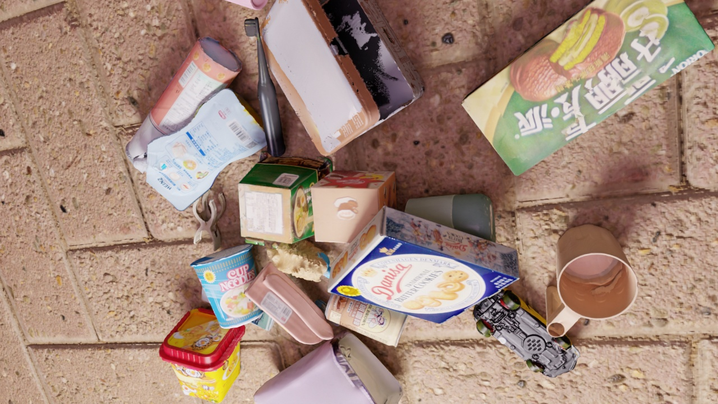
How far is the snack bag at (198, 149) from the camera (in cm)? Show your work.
Edges: (152, 187), (251, 109)
Actual size parallel to the image plane ≈ 18.3 cm
Size in the image = √((251 − 152)² + (187 − 109)²) = 126 px
Focal length ≈ 510 px
Distance = focal length × actual size ÷ size in the image = 510 × 18.3 ÷ 126 = 74.1 cm
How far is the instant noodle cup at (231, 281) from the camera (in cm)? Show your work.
Edges: (219, 250), (244, 324)
Actual size parallel to the image plane ≈ 12.1 cm
Size in the image = √((244 − 219)² + (324 − 250)²) = 78 px
Distance = focal length × actual size ÷ size in the image = 510 × 12.1 ÷ 78 = 79.1 cm
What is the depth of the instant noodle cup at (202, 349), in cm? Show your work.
Edges: (217, 320), (183, 393)
Actual size parallel to the image plane ≈ 13.5 cm
Size in the image = √((217 − 183)² + (393 − 320)²) = 81 px
Distance = focal length × actual size ÷ size in the image = 510 × 13.5 ÷ 81 = 85.0 cm
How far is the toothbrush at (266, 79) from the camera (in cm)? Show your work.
Edges: (252, 18), (278, 157)
Actual size parallel to the image plane ≈ 18.2 cm
Size in the image = √((278 − 252)² + (157 − 18)²) = 141 px
Distance = focal length × actual size ÷ size in the image = 510 × 18.2 ÷ 141 = 65.8 cm
